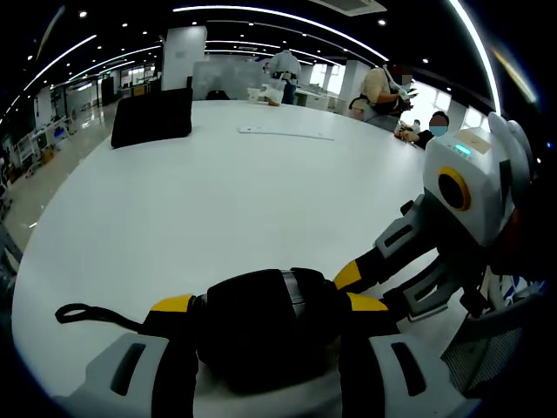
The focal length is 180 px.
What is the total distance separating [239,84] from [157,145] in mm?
837

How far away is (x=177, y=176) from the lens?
26.8 centimetres

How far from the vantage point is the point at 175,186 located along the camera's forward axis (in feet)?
0.813

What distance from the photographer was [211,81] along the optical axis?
86.2 centimetres

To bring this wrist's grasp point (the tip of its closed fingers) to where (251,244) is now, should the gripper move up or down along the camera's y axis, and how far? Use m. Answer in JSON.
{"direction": "up", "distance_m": 0.022}

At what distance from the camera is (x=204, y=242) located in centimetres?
18.6

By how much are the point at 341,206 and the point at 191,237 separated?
0.718ft

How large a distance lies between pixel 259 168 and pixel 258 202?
0.310ft

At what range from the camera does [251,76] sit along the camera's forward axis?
2.959 ft

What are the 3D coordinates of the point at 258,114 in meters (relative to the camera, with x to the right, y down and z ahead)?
(-0.062, -0.377, 0.651)

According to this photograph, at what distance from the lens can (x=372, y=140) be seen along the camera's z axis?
2.317ft

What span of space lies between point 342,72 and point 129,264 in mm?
7176

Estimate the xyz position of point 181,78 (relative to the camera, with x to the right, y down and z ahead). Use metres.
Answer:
(-2.249, -3.208, 3.196)

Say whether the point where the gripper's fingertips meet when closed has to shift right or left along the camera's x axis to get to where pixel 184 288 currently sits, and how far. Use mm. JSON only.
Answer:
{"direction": "left", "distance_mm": 86}

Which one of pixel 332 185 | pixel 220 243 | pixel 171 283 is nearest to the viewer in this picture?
pixel 171 283

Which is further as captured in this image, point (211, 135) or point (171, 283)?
point (211, 135)

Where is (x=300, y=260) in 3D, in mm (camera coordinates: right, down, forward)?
(29, 53, 190)

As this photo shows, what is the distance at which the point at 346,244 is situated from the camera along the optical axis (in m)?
0.218

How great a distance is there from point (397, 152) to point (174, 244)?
89.8 centimetres

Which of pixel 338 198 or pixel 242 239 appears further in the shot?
pixel 338 198

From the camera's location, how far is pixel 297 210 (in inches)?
9.91

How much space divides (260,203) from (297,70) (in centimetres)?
268.8

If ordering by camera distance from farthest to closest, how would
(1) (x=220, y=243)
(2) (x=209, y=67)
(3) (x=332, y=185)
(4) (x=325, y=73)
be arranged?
1. (4) (x=325, y=73)
2. (2) (x=209, y=67)
3. (3) (x=332, y=185)
4. (1) (x=220, y=243)

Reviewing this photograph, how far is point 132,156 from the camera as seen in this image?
301 millimetres

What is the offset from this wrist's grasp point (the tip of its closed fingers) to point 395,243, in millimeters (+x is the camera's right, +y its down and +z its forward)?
(92, -33, 4)

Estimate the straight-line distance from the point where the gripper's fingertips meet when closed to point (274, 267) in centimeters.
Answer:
6.3

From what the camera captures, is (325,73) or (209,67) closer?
(209,67)
